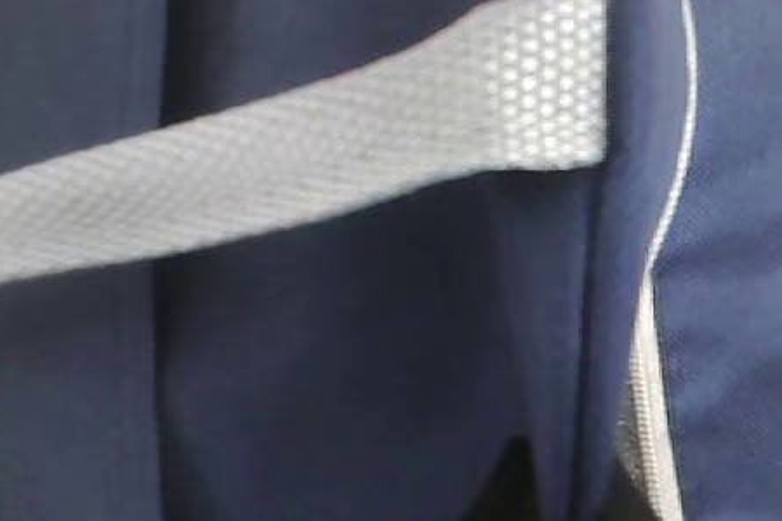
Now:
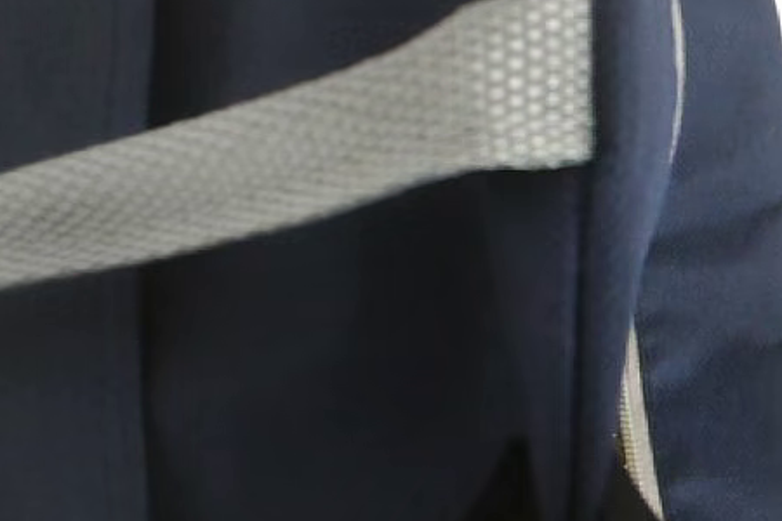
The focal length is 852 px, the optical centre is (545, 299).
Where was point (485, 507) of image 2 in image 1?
on the gripper
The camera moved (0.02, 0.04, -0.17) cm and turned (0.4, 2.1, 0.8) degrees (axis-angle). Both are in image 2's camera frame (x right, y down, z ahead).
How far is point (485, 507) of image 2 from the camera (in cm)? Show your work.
In image 1: it moves with the camera, so can't triangulate
Estimated depth: about 9.5 cm
